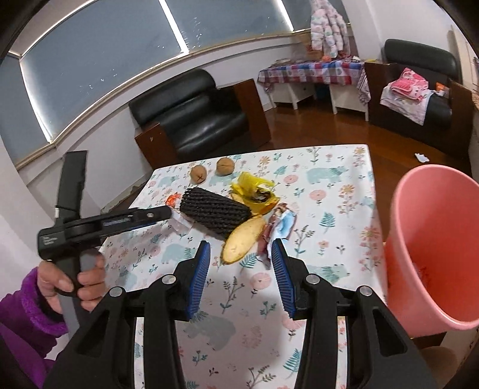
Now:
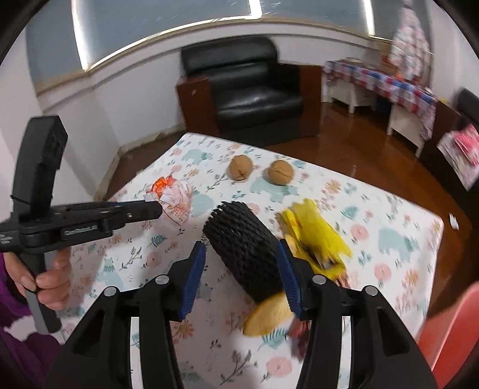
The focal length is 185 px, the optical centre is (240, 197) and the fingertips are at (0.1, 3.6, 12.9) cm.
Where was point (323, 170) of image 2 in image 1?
[255, 153]
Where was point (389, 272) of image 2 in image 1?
[323, 193]
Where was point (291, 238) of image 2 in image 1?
[237, 195]
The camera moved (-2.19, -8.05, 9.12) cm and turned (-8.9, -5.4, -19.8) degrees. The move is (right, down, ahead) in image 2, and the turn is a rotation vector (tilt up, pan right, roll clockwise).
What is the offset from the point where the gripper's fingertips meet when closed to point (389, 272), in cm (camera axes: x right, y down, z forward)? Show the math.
Match in image 1: (323, 193)
Lens distortion: too large to triangulate
Depth ≈ 14.1 cm
Right of the camera ≈ 16.4 cm
Down from the camera ≈ 8.3 cm
From the fingertips = (right, down, depth) - fingertips = (16.4, 8.3, 14.1) - (0.1, 3.6, 12.9) = (16.3, 4.7, 1.2) cm
If I closed now, would that point be between the fingertips? no
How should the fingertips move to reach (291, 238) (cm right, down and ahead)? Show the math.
Match in image 1: (237, 195)
Lens distortion: small
Without the rotation = (237, 195) rotated by (8.9, 5.4, 19.8) degrees = (260, 169)
Disparity in y = 169 - 238 = -69 px
Pixels from centre = 169 - 197 = -28 px
Depth = (focal length · move down - pixels from centre · move ahead) / disparity = (185 · (-8.05) - (-28) · 9.12) / (-69) = (-1489.25 - (-255.36)) / (-69) = -1233.89 / (-69) = 17.9 cm
Right of the camera ≈ 5.2 cm
Down from the camera ≈ 4.2 cm
From the fingertips = (right, down, depth) - fingertips = (5.2, 4.2, 17.9) - (0.1, 3.6, 12.9) = (5.1, 0.6, 5.0) cm
If I closed now, would that point be between the fingertips? no
